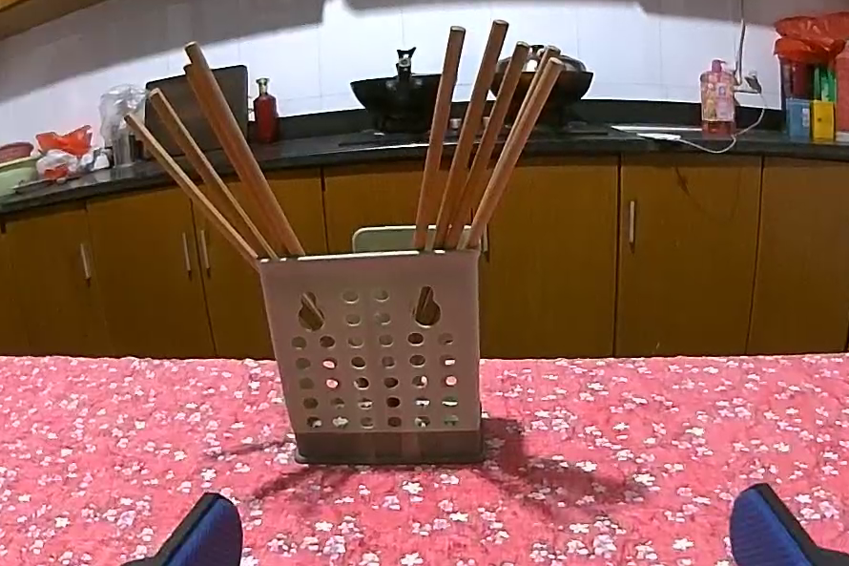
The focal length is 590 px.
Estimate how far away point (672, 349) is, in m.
1.635
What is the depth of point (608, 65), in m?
1.875
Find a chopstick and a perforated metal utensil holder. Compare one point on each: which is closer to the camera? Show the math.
Chopstick: at (199, 73), depth ~ 25.2 cm
Perforated metal utensil holder: at (380, 383), depth ~ 36.1 cm
Comparison: 25.2 < 36.1
Closer to the camera: chopstick
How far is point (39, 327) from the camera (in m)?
1.528
